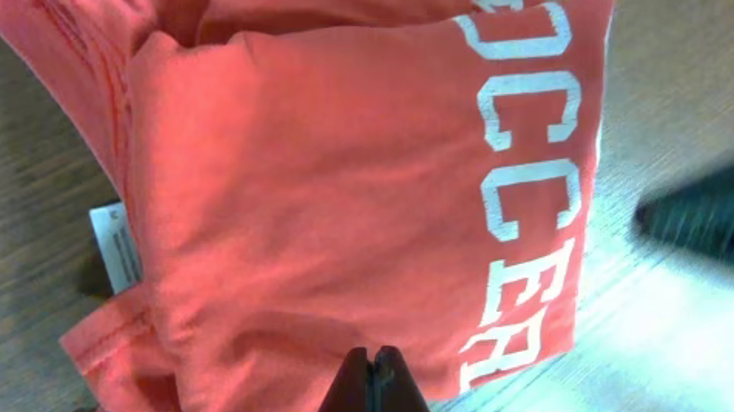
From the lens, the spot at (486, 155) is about 193 mm away.
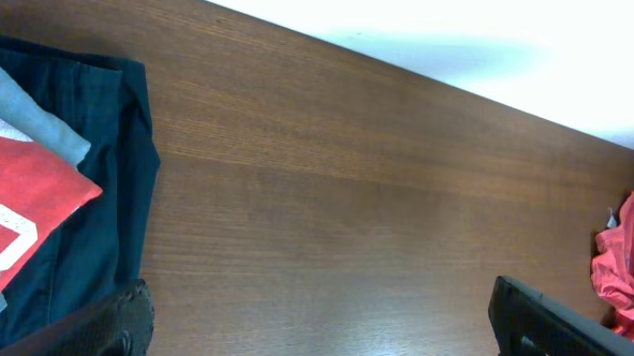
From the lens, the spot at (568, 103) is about 518 mm away.
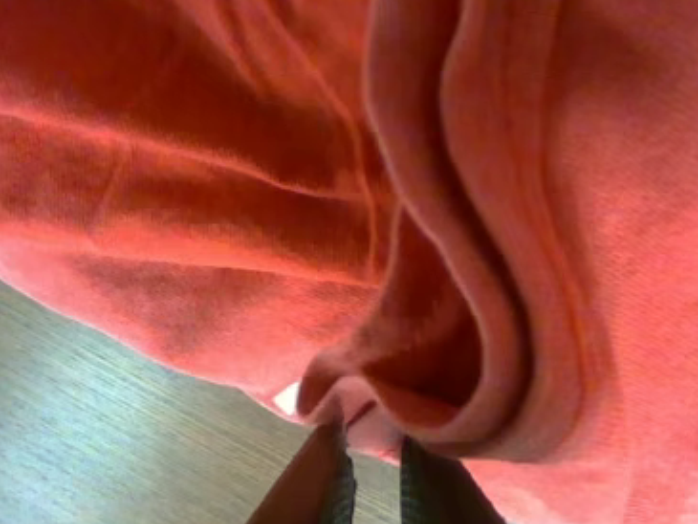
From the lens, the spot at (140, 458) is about 209 mm away.
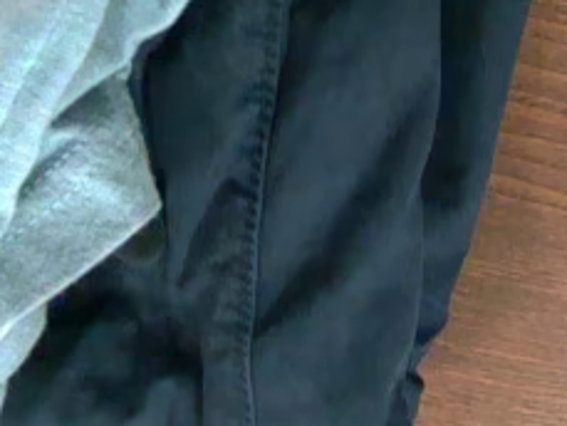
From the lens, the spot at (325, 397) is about 183 mm away.
